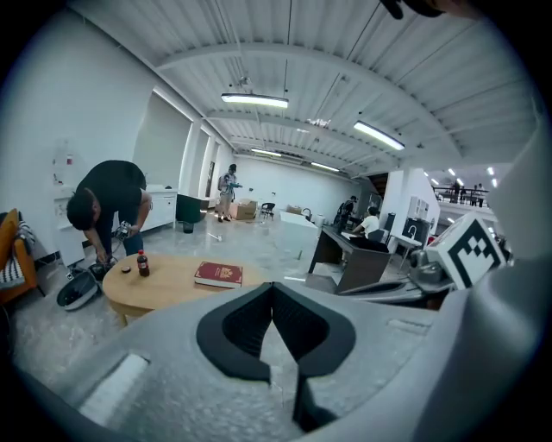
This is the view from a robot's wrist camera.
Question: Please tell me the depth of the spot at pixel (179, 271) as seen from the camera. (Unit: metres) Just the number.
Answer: 0.70

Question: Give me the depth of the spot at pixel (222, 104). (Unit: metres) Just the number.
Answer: 2.39

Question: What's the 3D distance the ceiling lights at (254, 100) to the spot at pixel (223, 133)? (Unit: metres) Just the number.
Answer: 2.69

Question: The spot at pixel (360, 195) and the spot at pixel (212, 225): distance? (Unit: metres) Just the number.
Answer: 5.64

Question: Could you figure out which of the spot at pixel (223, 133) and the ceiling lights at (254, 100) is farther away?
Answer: spot at pixel (223, 133)

